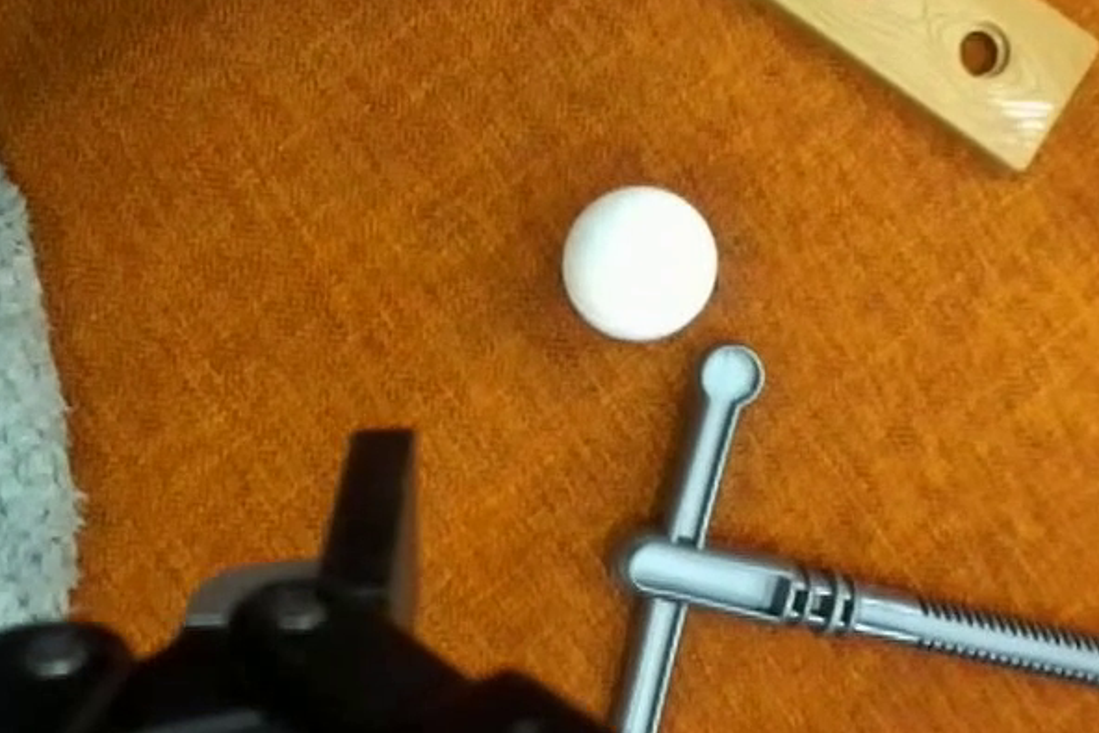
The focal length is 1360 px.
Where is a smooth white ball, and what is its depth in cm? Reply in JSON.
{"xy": [637, 266], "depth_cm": 32.8}
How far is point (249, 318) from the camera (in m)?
0.339
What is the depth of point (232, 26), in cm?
34.1
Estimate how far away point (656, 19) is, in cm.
35.2
